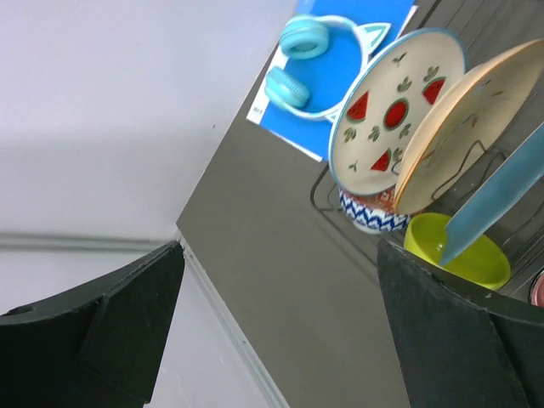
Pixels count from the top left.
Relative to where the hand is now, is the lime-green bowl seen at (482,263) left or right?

right

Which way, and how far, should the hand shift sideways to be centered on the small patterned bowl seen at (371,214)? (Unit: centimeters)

right by 10.9 centimeters

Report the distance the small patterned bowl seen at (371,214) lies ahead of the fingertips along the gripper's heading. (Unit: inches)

6.4 inches

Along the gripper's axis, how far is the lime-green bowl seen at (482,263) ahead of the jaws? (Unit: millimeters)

109 millimeters

